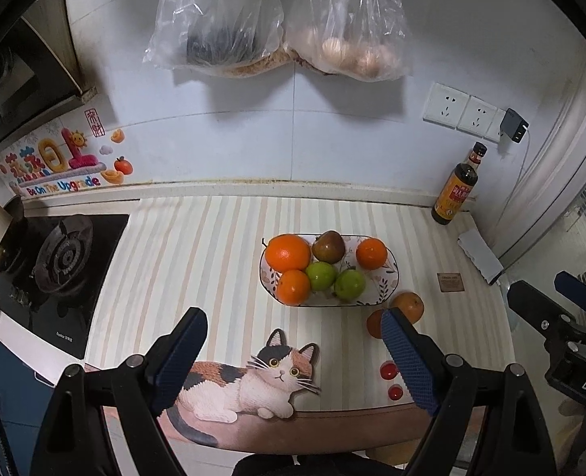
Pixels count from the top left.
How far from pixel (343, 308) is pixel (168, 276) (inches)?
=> 14.3 in or so.
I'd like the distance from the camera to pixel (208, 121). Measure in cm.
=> That's 43.8 cm.
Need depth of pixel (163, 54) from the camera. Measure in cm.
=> I'd estimate 21.0 cm.
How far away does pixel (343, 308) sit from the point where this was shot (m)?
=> About 0.448 m from the camera.
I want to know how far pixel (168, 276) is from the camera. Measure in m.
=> That's 0.472 m.
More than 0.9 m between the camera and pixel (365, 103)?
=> no
